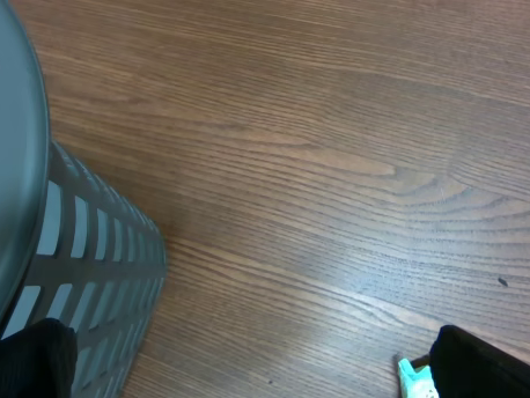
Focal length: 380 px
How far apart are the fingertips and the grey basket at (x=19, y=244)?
About 6 cm.
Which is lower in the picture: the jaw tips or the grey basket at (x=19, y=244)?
The jaw tips.
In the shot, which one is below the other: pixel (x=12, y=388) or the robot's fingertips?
Pixel (x=12, y=388).
